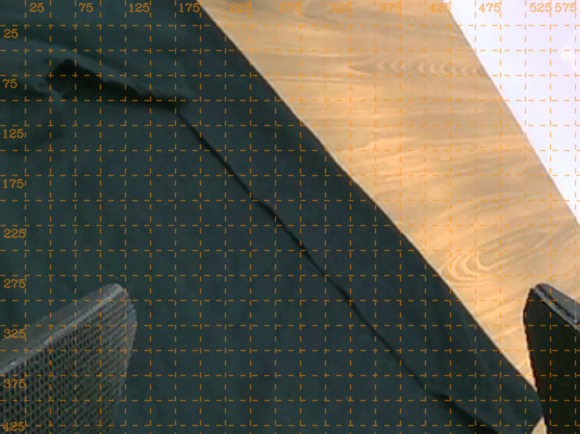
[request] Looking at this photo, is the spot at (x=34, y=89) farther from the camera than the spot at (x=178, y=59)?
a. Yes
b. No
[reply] b.
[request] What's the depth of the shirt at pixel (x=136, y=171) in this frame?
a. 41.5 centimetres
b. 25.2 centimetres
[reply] a.
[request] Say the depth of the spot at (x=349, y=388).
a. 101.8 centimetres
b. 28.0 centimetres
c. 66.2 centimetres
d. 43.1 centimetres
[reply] d.
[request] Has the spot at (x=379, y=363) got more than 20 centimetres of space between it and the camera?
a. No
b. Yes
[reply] b.
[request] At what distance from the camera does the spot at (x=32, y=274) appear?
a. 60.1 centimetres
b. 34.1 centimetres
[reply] b.
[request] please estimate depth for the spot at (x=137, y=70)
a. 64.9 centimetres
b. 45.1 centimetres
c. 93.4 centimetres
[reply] b.
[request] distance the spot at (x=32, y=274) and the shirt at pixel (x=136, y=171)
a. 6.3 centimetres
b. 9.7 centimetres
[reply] b.
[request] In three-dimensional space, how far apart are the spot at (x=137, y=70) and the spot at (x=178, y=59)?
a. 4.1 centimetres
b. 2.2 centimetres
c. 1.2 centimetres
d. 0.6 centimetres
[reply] a.
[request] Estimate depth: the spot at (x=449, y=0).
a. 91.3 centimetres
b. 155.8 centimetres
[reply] a.
